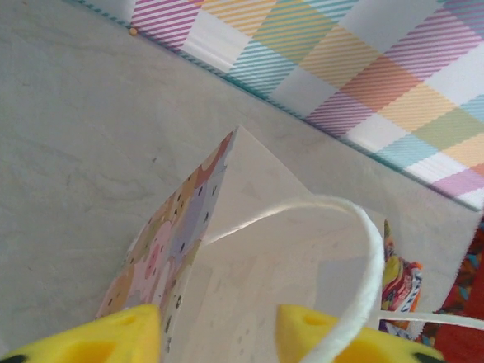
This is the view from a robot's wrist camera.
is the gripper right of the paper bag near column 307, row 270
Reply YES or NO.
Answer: NO
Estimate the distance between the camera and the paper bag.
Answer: 9.3 inches
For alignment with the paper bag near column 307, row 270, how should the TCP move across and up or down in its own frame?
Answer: right by 2.6 inches / down by 3.1 inches
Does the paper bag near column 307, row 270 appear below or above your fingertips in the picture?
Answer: above
